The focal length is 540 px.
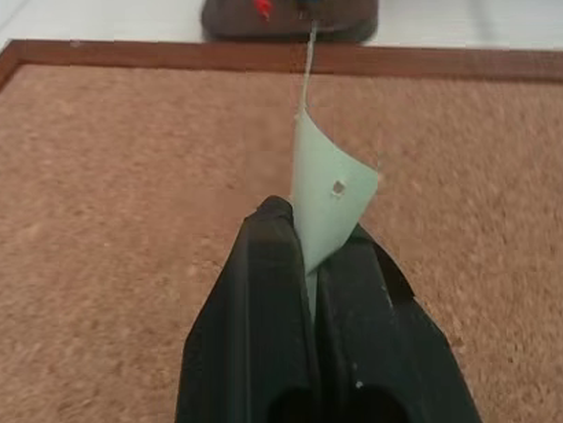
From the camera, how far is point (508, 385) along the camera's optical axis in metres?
0.139

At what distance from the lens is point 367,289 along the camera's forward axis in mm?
69

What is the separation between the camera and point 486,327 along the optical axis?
14.9 cm

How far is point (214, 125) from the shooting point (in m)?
0.214

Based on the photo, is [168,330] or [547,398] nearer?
[547,398]

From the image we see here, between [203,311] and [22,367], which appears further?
[22,367]

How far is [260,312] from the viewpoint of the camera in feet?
0.209

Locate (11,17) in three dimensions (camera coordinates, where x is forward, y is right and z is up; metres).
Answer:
(0.315, -0.166, 0.120)

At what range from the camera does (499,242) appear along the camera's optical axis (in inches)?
6.50

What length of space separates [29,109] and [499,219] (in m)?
0.199

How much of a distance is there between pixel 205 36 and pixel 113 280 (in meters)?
0.148

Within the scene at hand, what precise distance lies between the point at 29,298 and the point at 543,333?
151 mm

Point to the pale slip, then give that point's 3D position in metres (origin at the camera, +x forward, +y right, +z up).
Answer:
[335, 187], at (0.083, 0.008, 0.004)

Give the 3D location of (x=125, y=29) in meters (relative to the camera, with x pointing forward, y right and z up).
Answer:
(0.287, -0.086, 0.100)

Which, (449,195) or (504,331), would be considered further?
(449,195)

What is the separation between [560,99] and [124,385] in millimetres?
178

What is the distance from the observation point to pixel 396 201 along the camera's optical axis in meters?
0.179

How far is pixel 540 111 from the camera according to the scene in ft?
0.648
